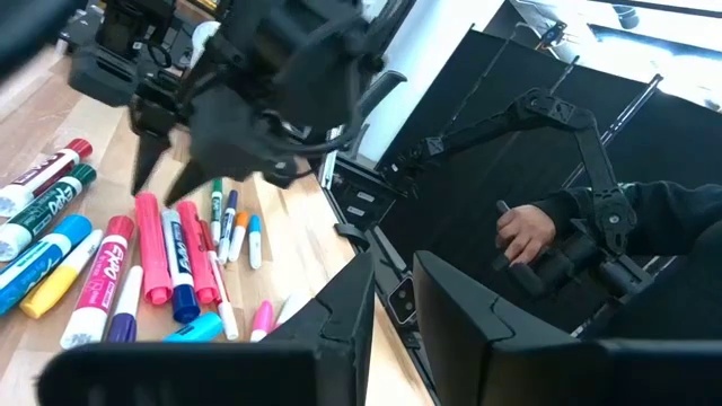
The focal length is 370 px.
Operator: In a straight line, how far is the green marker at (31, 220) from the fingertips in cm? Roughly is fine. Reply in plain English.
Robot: The gap between the jaw tips and the green marker at (31, 220) is about 26cm.
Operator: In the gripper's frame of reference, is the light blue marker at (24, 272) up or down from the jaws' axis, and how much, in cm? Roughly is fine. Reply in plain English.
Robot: For the arm to point straight at the light blue marker at (24, 272), its up/down shift in the gripper's frame is 5cm down.
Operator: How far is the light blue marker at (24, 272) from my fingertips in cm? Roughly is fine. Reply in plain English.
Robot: The distance separating the light blue marker at (24, 272) from the fingertips is 23cm.
